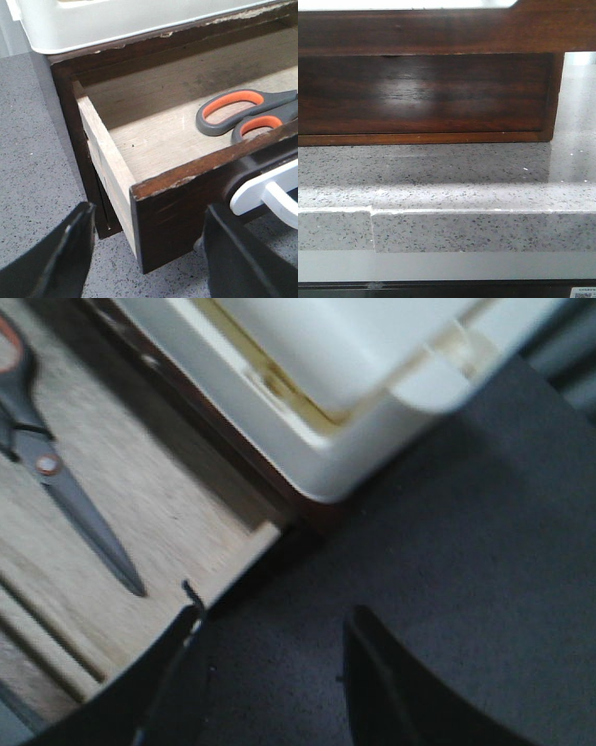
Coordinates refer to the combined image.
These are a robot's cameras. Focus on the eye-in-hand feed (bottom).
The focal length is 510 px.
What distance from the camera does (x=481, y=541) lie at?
1.594 ft

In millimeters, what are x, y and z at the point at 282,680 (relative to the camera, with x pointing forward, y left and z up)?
(384, 12, -116)

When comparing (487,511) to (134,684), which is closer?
(134,684)

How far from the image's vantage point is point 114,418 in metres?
0.282

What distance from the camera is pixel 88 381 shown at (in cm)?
28.5

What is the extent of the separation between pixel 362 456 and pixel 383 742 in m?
0.108

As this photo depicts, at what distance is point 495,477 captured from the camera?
20.36 inches

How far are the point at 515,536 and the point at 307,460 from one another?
0.378 meters

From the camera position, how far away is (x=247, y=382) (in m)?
0.180

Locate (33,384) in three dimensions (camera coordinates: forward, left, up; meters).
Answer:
(0.273, 0.142, 0.074)

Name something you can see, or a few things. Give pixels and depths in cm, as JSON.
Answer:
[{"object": "scissors", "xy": [42, 464], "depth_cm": 25.2}, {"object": "drawer", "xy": [231, 565], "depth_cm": 22.7}]

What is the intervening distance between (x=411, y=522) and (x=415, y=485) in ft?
0.124

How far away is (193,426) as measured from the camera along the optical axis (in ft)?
0.957

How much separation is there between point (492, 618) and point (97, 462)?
358mm

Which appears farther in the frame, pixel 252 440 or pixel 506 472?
pixel 506 472

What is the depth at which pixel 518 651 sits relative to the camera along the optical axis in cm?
46.2

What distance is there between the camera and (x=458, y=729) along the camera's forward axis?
0.234ft

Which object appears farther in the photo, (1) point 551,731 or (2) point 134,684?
(1) point 551,731
